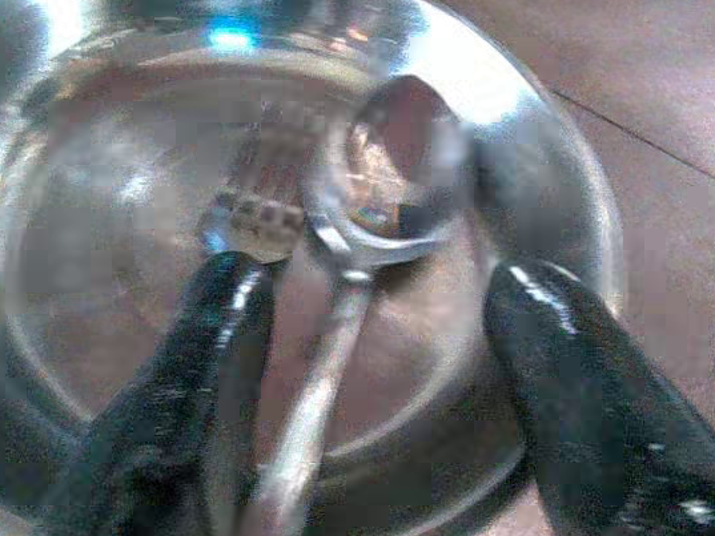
Q: Along the viewing direction, how far away is the spot at <305, 210>, in centimeters? A rough figure will do.
A: 15 cm
Q: Which is the more distant of the metal spoon at <378, 205> and the spot at <163, 378>?
A: The metal spoon at <378, 205>
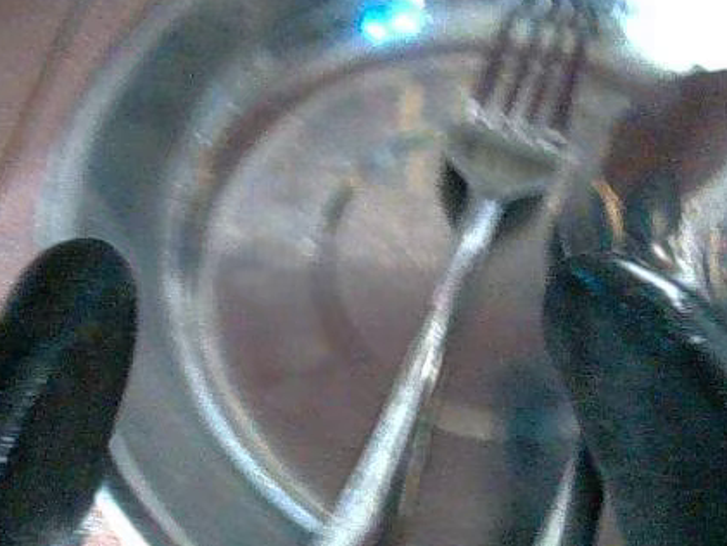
Q: Along the viewing direction, how far away is the fork at <503, 147>, in centimeters? A rough figure will do.
A: 16 cm
Q: Which is the more distant of the spot at <544, 168> and the spot at <192, 515>?
A: The spot at <544, 168>
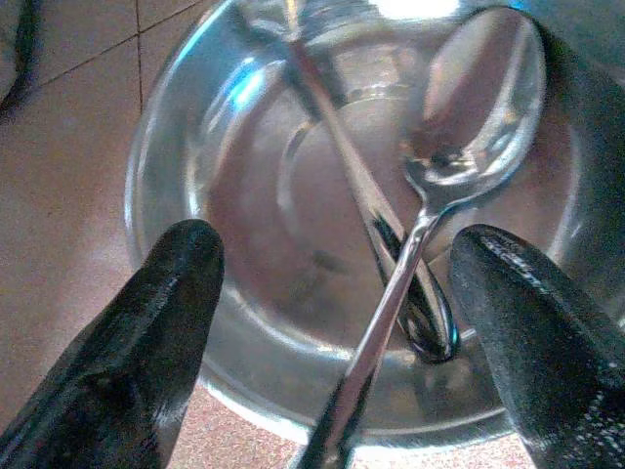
Q: Along the viewing direction, how far away is the fork at <360, 178>, in centimeters? A rough figure will do.
A: 14 cm
Q: Which is the more distant of the spoon at <470, 88> and the spot at <74, 123>?
A: The spot at <74, 123>
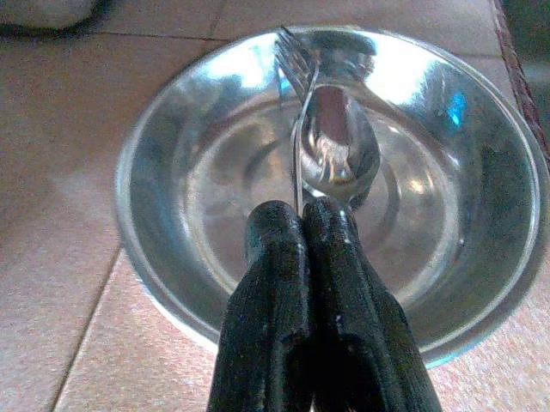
Q: Along the viewing direction, how far away is the spot at <437, 182>, in centimeters? A rough figure will do.
A: 16 cm
Q: Which is the more distant of the fork at <291, 51> and the spot at <488, 291>?
A: The fork at <291, 51>
